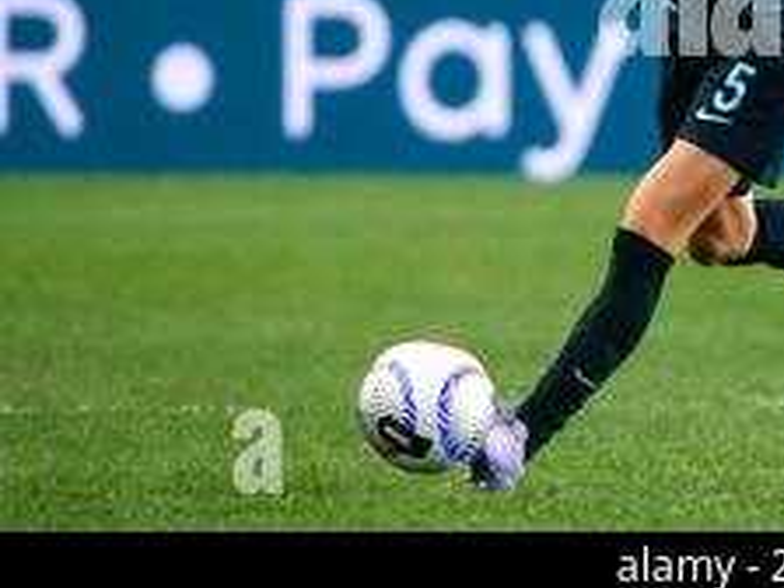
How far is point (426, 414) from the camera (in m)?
16.031
